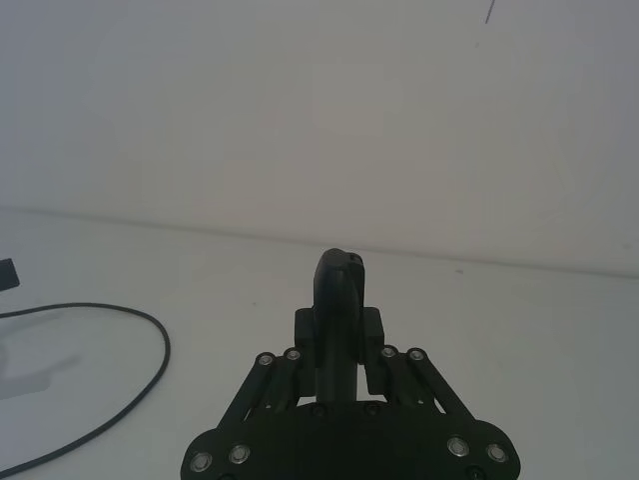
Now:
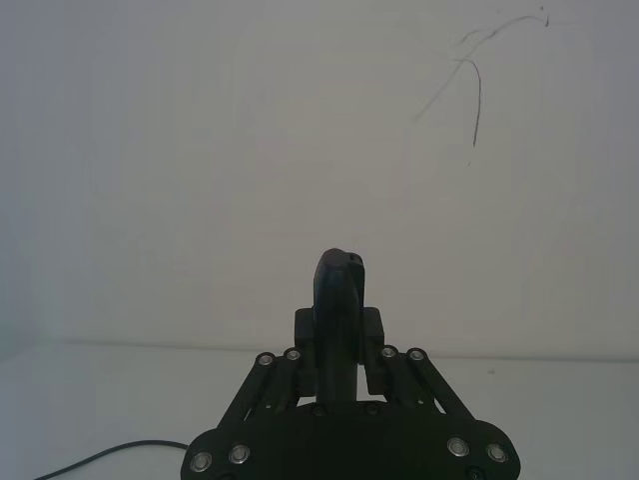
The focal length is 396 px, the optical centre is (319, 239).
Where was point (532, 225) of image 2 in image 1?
[529, 123]
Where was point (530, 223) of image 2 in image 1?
[528, 121]
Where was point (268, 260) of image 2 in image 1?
[240, 134]
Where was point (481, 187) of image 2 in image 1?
[485, 73]
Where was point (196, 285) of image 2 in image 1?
[158, 155]
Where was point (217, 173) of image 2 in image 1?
[187, 20]
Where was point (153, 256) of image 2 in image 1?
[109, 117]
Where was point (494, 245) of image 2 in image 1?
[486, 142]
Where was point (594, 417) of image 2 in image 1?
[551, 317]
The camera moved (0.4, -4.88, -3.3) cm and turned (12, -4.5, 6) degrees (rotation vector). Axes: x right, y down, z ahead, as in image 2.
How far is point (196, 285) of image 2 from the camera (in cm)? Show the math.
Same point in image 1: (158, 155)
Lens distortion: small
Without the rotation = (158, 155) rotated by (-12, 4.5, -6) degrees = (192, 255)
Parallax in y = 255 - 285 = -30 px
Pixels from centre = 255 - 239 = 16 px
Depth = (focal length · move down - pixels from centre · move ahead) / parallax = (396 · (-4.88) - 16 · (-3.3)) / (-30) = (-1932.48 - (-52.8)) / (-30) = -1879.68 / (-30) = 62.7 cm
